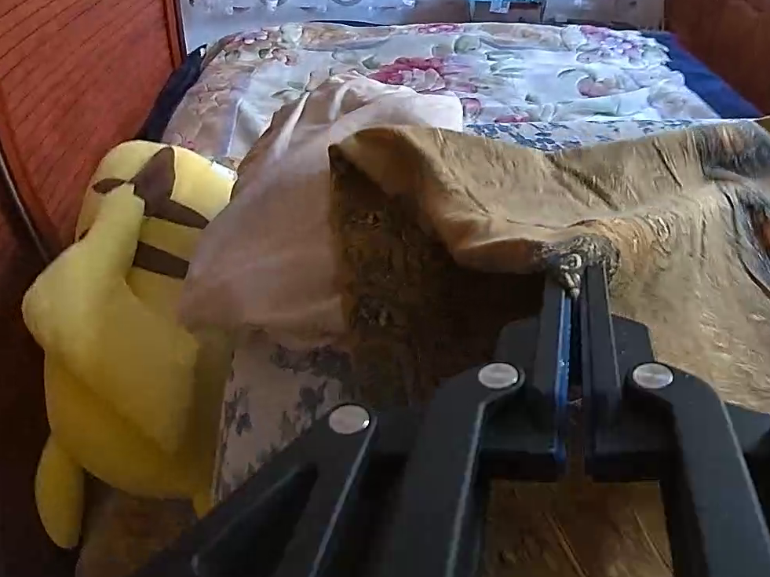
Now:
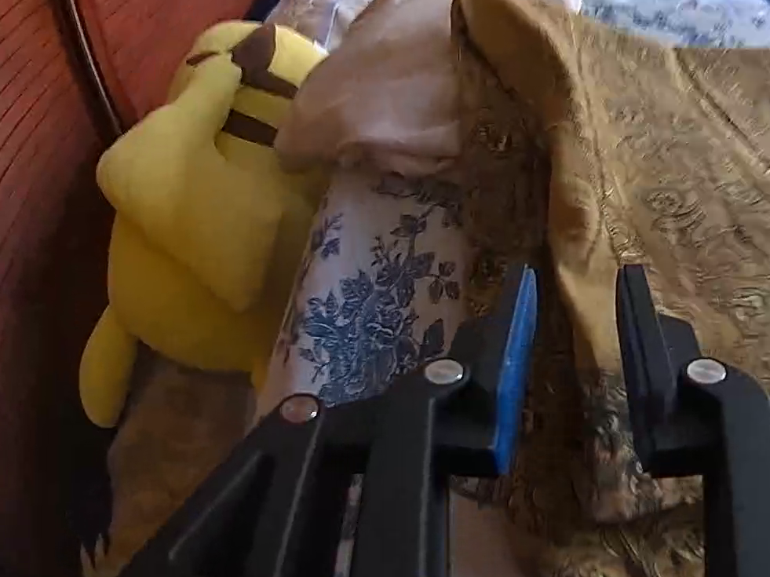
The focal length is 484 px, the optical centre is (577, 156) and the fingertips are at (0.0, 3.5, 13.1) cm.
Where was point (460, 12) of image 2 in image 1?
[341, 158]
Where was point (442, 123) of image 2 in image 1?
[326, 298]
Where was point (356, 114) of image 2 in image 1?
[248, 289]
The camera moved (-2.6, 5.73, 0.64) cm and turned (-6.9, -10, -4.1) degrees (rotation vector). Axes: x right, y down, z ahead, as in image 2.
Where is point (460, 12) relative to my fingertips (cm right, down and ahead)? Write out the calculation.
Match in image 1: (341, 158)
Lens distortion: too large to triangulate
Depth ≈ 27.2 cm
Right of the camera ≈ -7.0 cm
Down from the camera ≈ -8.5 cm
From the fingertips = (right, down, depth) - fingertips = (-7.0, -8.5, 27.2) - (0.0, 3.5, 13.1) = (-7.0, -12.0, 14.1) cm
Between the fingers? no
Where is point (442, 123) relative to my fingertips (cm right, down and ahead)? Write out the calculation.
Match in image 1: (326, 298)
Lens distortion: too large to triangulate
Depth ≈ 25.0 cm
Right of the camera ≈ -7.2 cm
Down from the camera ≈ -1.7 cm
From the fingertips = (right, down, depth) - fingertips = (-7.2, -1.7, 25.0) - (0.0, 3.5, 13.1) = (-7.2, -5.2, 11.9) cm
Between the fingers? no
